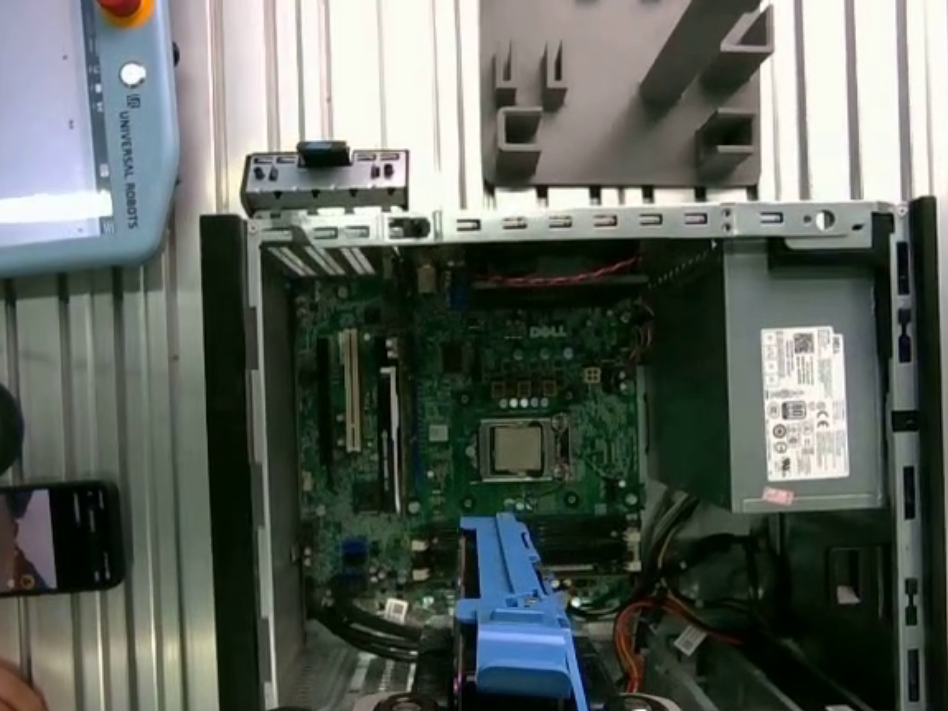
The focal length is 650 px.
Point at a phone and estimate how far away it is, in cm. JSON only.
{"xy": [28, 540], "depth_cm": 46.5}
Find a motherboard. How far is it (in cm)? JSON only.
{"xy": [445, 408], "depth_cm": 46.7}
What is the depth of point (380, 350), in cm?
46.0
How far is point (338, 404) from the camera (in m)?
0.46
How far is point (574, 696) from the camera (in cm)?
12.0
